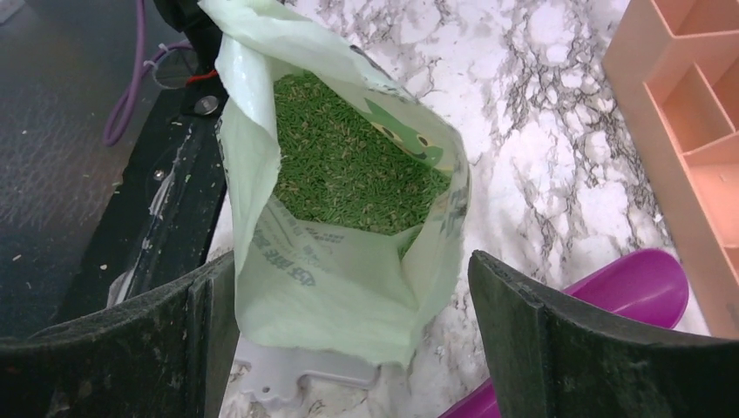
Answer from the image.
1. is point (615, 152) further away than 500 millimeters from cam
Yes or no?
no
2. is point (82, 64) further away than 1000 millimeters from cam
Yes or no?
no
3. is point (262, 399) further away than 100 millimeters from cam
Yes or no?
yes
4. is point (684, 185) further away than 500 millimeters from cam
Yes or no?
no
5. is point (237, 396) further away than 150 millimeters from cam
Yes or no?
yes
